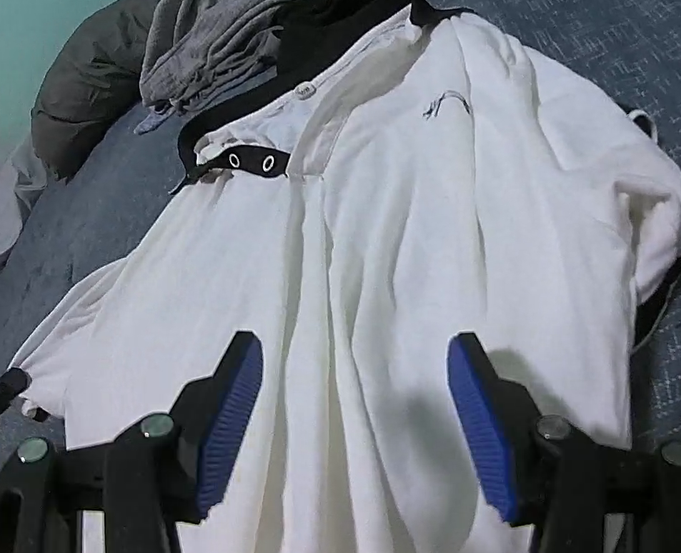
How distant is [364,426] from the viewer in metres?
0.144

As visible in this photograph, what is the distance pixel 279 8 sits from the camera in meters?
0.441

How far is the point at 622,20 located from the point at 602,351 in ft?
0.645

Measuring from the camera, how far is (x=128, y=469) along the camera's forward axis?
6.6 centimetres

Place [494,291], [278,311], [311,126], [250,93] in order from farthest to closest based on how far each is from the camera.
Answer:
[250,93] → [311,126] → [278,311] → [494,291]

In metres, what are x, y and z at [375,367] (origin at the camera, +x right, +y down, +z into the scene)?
(0.012, 0.033, 0.156)

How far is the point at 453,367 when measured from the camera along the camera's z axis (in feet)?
0.364

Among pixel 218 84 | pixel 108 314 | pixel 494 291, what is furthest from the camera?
pixel 218 84

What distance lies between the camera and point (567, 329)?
0.351ft

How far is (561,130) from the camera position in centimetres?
14.0

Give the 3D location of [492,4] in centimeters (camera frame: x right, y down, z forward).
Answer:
(10.8, -19.0, 25.2)

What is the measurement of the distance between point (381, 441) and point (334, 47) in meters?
0.302

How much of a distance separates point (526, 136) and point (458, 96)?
1.97 inches

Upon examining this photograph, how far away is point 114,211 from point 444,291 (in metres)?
0.465

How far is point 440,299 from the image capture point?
15.6cm

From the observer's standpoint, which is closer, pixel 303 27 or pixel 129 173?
pixel 303 27

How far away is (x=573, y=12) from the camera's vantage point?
0.655 feet

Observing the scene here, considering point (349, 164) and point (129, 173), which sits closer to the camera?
point (349, 164)

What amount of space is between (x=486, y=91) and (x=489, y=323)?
110 mm

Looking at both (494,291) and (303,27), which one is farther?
(303,27)

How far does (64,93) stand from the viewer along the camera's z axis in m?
0.694

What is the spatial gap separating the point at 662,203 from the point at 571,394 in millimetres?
62

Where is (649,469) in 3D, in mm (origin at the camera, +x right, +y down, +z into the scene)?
(59, 39, 63)
